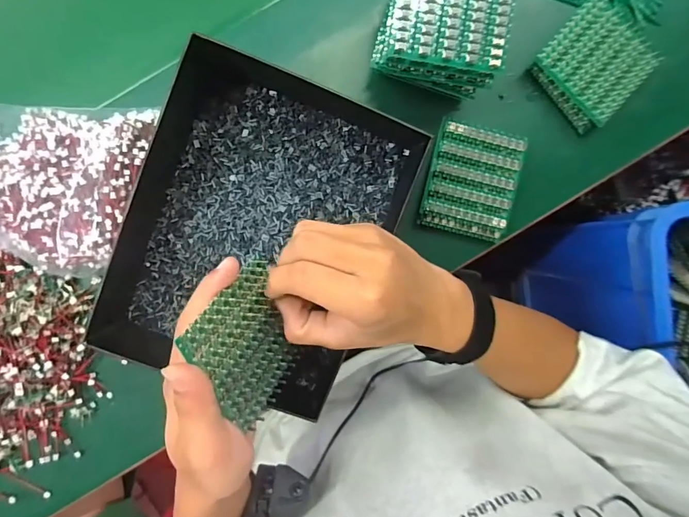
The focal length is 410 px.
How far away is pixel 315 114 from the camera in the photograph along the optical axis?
1.093ft

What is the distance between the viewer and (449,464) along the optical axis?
0.292 m

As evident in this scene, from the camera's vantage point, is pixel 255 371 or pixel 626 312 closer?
pixel 255 371

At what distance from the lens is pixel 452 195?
37.1 centimetres

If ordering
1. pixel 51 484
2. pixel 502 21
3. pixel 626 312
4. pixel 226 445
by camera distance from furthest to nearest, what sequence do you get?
pixel 626 312 → pixel 51 484 → pixel 502 21 → pixel 226 445

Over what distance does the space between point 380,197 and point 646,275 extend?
0.349 m

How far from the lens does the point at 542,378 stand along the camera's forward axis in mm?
335

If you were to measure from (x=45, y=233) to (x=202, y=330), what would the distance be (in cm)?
20.2

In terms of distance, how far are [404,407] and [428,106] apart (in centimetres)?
28.5

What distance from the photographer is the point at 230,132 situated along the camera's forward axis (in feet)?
1.086

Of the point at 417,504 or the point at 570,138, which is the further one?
the point at 570,138

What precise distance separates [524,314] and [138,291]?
12.59 inches

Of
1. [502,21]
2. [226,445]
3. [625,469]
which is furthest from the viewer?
[502,21]

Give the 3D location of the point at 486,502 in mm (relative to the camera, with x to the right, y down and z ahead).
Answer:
(88, 151, 252)

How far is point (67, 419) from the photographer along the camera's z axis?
1.247ft

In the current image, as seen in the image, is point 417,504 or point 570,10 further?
point 570,10

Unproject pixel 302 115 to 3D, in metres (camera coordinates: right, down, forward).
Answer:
(-0.034, -0.117, 0.333)

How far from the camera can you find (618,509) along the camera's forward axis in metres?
0.234

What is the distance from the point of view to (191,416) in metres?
0.208

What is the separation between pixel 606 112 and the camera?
1.213ft

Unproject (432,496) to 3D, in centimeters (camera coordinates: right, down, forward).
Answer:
(5.9, 16.0, 27.3)

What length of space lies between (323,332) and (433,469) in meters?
0.137

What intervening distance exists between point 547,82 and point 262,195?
0.282 meters
